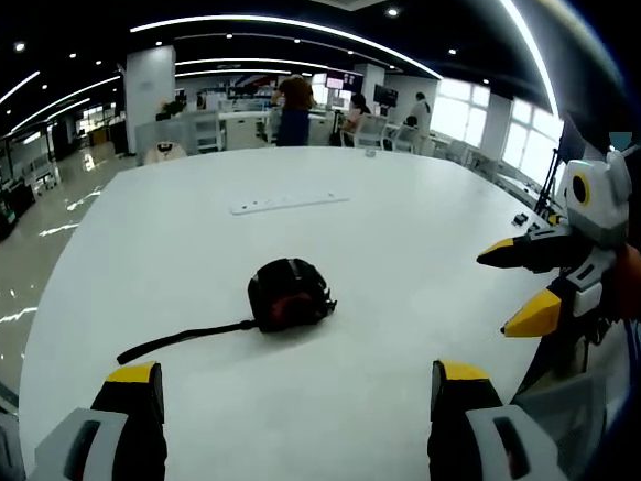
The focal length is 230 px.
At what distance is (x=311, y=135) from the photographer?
10.283ft

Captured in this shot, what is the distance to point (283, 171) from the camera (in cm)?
73.9

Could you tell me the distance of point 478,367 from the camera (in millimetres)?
237

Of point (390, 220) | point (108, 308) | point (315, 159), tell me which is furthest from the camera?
point (315, 159)

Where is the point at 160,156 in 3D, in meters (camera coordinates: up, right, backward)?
(0.554, -1.011, -1.162)

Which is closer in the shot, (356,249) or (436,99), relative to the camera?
(356,249)

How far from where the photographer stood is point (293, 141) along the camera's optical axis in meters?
2.793

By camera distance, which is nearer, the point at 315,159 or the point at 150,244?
the point at 150,244

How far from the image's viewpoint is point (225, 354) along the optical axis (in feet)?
0.738

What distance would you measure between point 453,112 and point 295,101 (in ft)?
13.500

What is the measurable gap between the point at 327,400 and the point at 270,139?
331.9 cm

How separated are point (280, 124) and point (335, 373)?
121.10 inches

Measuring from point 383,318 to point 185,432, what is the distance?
283 millimetres

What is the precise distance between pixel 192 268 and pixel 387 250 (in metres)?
0.351

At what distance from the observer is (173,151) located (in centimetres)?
120.7

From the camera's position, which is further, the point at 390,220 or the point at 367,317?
the point at 390,220

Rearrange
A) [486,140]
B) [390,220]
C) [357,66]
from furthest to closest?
[357,66] → [486,140] → [390,220]

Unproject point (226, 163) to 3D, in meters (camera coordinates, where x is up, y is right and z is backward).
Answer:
(0.287, -0.340, -0.771)

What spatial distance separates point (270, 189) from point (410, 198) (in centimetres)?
42.9

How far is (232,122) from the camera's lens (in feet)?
8.613

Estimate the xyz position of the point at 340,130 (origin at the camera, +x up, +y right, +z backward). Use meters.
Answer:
(1.525, 0.298, -2.963)

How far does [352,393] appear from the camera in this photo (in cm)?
20.9

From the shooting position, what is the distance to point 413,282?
37.2 centimetres
